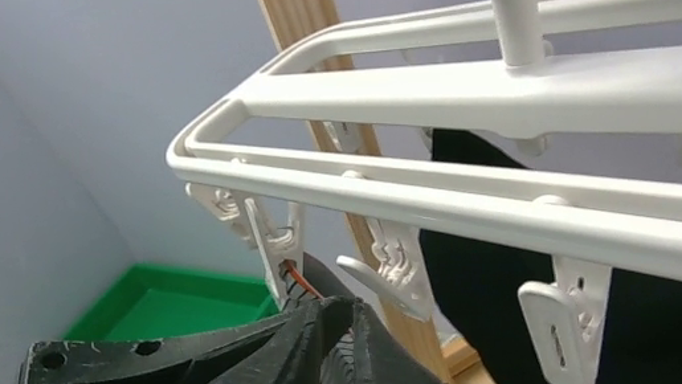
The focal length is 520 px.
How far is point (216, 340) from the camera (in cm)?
19.7
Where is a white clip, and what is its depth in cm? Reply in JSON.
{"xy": [566, 309], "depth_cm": 13.8}
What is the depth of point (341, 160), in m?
0.180
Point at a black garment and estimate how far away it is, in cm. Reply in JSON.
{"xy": [681, 342], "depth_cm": 27.1}
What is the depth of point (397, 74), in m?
0.213
